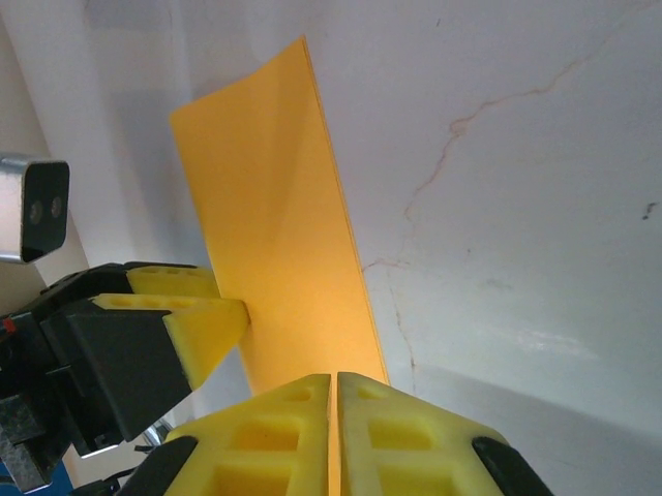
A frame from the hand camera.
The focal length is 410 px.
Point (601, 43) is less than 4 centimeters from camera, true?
No.
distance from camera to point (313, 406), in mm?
74
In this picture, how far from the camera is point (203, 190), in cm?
19.8
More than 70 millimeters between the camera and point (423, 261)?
Yes.
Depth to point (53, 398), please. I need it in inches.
6.4
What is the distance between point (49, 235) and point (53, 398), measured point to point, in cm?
7.4
